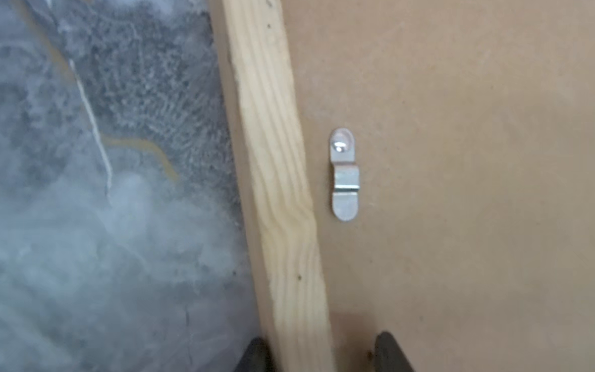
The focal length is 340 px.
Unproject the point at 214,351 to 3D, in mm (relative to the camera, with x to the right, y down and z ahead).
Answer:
(-22, 42, 99)

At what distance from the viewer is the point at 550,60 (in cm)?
12.8

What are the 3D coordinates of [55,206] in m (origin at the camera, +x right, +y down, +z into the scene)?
(-0.057, 0.004, 0.086)

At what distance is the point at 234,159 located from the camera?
3.74 inches

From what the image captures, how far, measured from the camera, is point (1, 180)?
8.2 cm

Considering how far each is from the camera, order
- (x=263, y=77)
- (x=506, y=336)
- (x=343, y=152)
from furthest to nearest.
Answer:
(x=506, y=336) > (x=343, y=152) > (x=263, y=77)

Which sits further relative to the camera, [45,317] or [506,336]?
[506,336]

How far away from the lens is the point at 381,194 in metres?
0.110

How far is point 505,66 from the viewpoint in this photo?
12.1cm

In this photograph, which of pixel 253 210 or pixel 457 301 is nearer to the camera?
pixel 253 210

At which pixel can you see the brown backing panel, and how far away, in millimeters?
(528, 110), 125 millimeters

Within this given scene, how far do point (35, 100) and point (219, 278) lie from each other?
0.199 ft

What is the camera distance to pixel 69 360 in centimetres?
8.9

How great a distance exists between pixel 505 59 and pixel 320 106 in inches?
3.07

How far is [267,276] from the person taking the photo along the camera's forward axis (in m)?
0.082

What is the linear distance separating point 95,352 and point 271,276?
48mm

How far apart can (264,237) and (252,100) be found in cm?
3.0

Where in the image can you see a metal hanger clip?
[344, 174]

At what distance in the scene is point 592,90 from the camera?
0.135 meters
